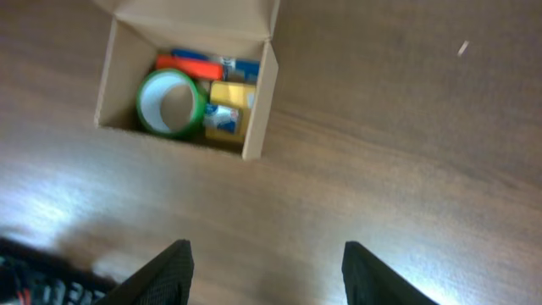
Question: On which side should I place a label so it stays clear of the green tape roll, left or right?
Answer: Right

Question: If you index the photo as a matrix with rows counted from the top, does the lid sit in an earlier row than the green tape roll?
Answer: Yes

Question: Nudging the green tape roll so it sits further from the image's vertical centre line means moving it which way, left or right?
Answer: Left

